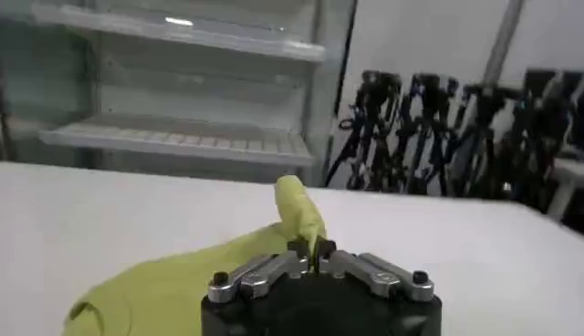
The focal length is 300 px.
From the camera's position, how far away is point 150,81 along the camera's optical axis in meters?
1.294

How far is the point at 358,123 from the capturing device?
51.90 inches

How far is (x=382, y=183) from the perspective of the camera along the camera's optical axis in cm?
128.3

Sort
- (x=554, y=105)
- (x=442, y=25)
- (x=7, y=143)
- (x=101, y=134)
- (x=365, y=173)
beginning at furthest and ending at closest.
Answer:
(x=442, y=25) > (x=554, y=105) > (x=365, y=173) > (x=101, y=134) > (x=7, y=143)

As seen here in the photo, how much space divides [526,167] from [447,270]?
49.43 inches

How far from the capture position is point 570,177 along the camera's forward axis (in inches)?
51.38

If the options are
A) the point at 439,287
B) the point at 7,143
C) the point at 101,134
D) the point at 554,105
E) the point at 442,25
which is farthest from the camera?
the point at 442,25

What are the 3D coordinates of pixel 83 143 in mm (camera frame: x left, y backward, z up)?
(683, -974, 92)

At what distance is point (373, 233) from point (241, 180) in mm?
1030

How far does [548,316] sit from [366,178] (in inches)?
34.49

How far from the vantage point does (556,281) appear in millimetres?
432

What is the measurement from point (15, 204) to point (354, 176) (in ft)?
3.399

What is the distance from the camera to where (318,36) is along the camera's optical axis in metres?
1.211

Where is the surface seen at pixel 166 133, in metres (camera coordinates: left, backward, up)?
(0.481, -1.144, 0.145)

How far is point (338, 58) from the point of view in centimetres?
93.5

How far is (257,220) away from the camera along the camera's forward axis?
48.1 centimetres

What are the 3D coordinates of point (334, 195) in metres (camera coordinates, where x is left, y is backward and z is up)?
(-0.086, -0.625, -0.050)

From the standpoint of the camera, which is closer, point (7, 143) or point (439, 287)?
point (439, 287)

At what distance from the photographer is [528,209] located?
0.708 meters

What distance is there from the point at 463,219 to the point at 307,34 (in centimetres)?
105.8

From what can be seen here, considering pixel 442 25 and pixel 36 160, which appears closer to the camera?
pixel 36 160

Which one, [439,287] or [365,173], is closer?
[439,287]

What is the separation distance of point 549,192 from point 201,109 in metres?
1.616
